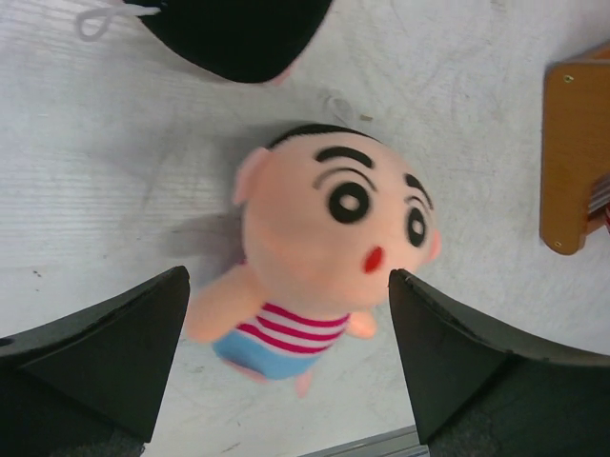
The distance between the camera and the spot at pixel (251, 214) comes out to nineteen centimetres.
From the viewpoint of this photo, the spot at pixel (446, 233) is thirty-four centimetres away.
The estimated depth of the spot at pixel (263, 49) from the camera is fifteen centimetres.
